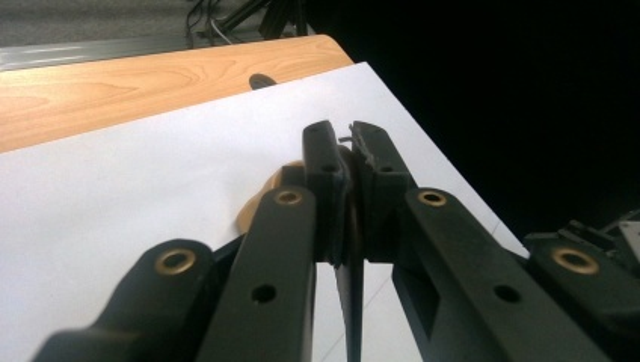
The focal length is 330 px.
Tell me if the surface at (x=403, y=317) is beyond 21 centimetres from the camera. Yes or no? Yes.
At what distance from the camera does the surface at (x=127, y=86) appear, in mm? 367 millimetres.
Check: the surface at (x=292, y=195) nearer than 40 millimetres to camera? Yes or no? No.
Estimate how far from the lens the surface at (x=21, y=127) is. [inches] It's roughly 11.5 inches from the lens.
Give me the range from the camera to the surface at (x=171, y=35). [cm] About 128.8 centimetres from the camera.
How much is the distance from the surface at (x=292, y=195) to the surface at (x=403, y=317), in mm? They're about 347 millimetres apart.
